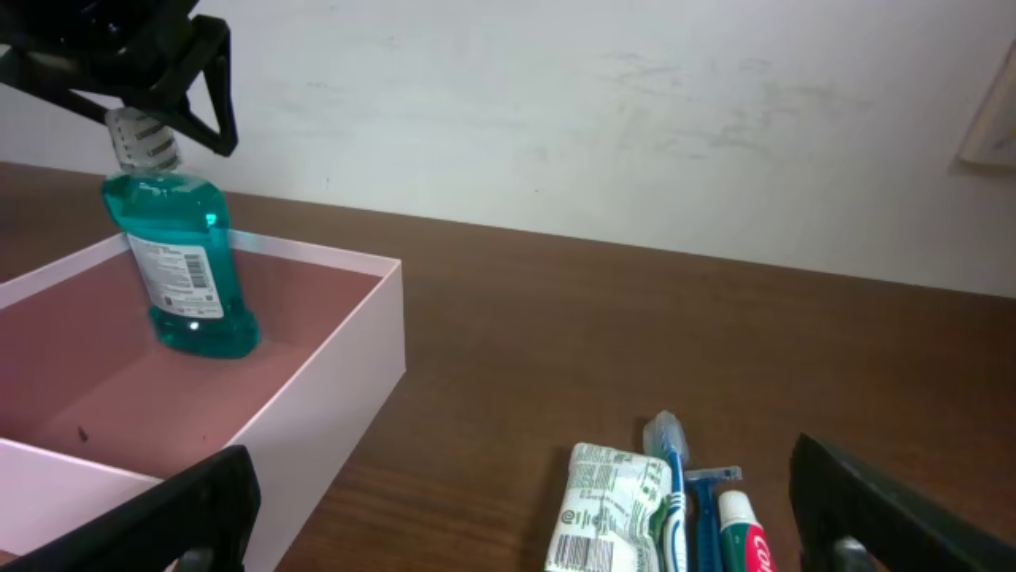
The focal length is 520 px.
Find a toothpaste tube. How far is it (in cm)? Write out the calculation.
Pixel: (742, 537)
Edges: (721, 535), (762, 530)
Size in pixels = √((762 - 721)² + (535 - 530)²) = 41 px
Actual size ≈ 2.0 cm
Depth = focal length · actual size / size in pixels = 520 · 2.0 / 41 = 25.4 cm
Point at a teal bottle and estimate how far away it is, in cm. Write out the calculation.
Pixel: (164, 204)
Edges: (133, 250), (227, 214)
Size in pixels = √((227 - 133)² + (250 - 214)²) = 101 px
Actual size ≈ 6.6 cm
Depth = focal length · actual size / size in pixels = 520 · 6.6 / 101 = 34.0 cm
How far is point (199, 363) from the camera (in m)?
0.372
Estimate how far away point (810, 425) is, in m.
0.364
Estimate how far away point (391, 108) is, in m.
0.593
